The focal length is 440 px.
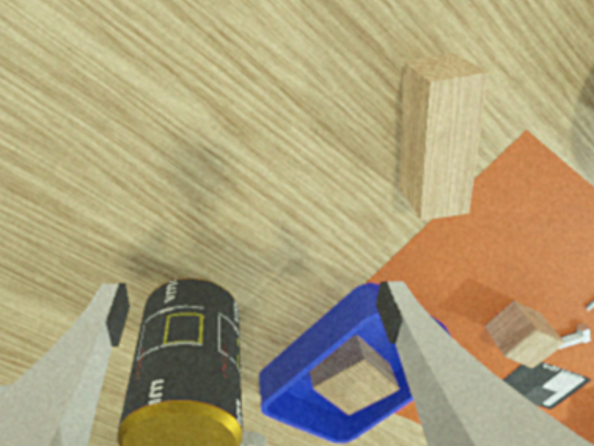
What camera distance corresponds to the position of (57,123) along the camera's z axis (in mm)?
248

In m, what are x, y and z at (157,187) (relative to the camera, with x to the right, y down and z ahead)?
(-0.092, -0.023, 0.281)

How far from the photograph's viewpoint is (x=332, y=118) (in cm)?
27.2

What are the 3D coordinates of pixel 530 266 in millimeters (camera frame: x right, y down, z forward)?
(179, 33, 365)

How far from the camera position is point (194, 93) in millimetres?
250

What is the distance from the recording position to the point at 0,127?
245 millimetres

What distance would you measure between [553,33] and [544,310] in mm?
233

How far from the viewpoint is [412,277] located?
355 millimetres

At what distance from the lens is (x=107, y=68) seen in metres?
0.235

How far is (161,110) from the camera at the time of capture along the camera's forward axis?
0.253 metres

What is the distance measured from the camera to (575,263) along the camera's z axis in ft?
1.210

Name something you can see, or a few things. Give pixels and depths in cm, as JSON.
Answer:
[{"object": "tray", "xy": [311, 350], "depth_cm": 35.6}, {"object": "can", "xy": [184, 380], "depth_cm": 25.1}, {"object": "block", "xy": [440, 134], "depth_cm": 24.4}, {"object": "hex key", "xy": [577, 335], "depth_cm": 41.3}]
